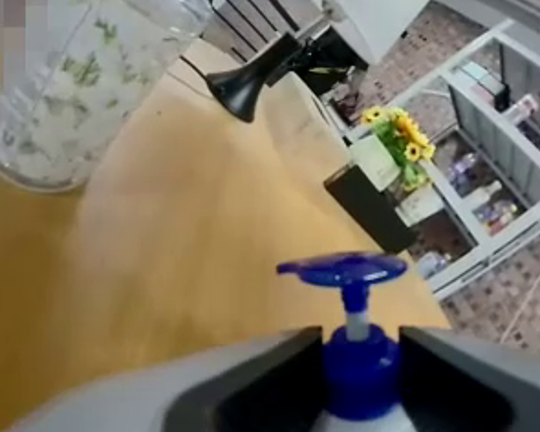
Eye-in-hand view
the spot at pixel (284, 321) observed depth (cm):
21.5
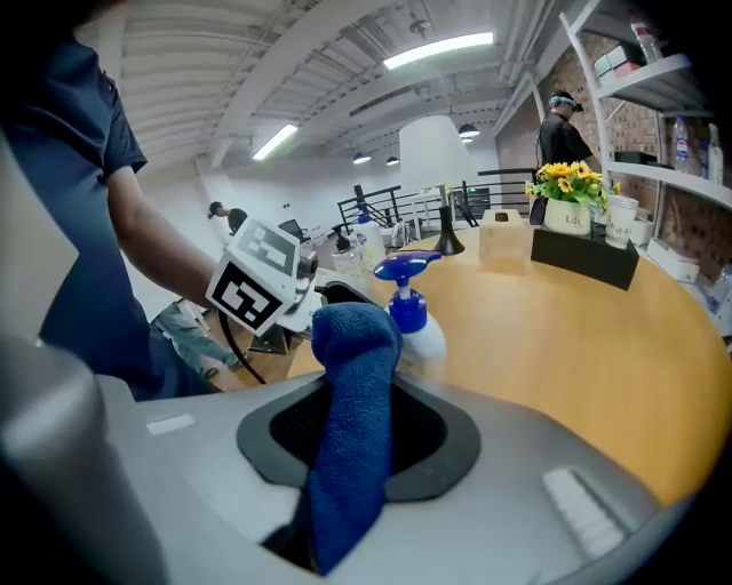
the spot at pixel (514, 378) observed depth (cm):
15.4
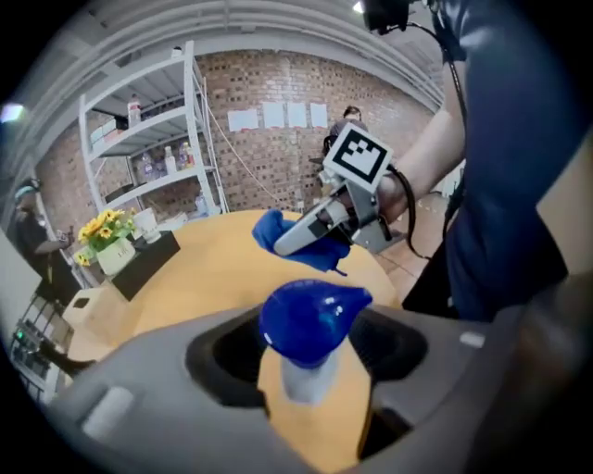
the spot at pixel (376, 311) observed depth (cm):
6.5
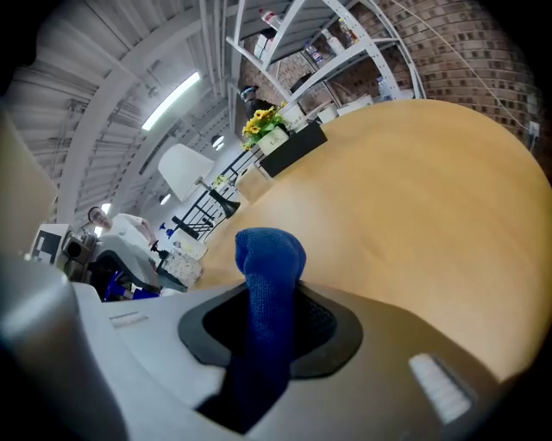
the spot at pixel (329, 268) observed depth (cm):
13.3
